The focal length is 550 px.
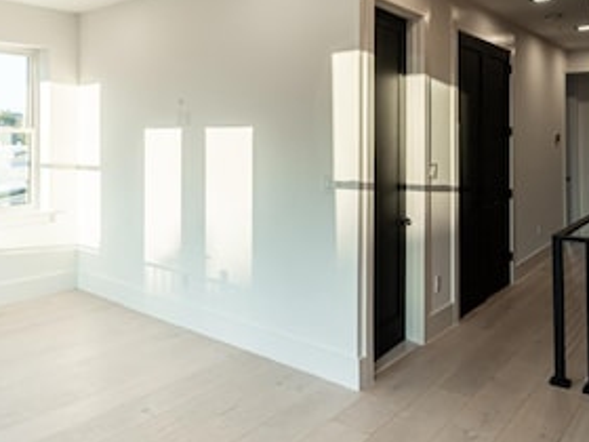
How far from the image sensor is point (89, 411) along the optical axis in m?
3.02

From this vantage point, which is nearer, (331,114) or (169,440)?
(169,440)

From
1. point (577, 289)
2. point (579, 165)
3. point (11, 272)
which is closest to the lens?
point (11, 272)

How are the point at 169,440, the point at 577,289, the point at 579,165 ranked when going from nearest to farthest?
the point at 169,440, the point at 577,289, the point at 579,165

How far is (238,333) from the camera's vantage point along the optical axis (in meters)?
3.97

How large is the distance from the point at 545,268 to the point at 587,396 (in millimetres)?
3189

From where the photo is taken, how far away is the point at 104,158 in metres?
4.79

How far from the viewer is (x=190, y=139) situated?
408 centimetres

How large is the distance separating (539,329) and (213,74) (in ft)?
10.2

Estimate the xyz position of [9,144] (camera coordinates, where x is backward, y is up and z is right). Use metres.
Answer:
(-4.71, 0.70, -2.63)

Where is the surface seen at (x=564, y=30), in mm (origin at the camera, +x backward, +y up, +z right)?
(-5780, 1980, 2716)

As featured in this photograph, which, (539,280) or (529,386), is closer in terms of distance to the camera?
(529,386)

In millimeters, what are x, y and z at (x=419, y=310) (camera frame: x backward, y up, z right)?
(-4152, -587, 838)

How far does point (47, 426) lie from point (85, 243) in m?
2.51

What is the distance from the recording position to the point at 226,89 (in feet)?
12.5

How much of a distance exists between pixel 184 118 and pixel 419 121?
1.73m

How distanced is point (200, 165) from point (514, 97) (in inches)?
133

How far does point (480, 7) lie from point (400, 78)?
4.63 feet

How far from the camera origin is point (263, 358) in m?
3.82

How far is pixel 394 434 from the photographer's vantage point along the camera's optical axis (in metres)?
2.98

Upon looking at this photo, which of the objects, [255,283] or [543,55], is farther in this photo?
[543,55]

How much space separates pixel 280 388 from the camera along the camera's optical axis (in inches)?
135

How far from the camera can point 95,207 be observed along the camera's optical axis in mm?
4939
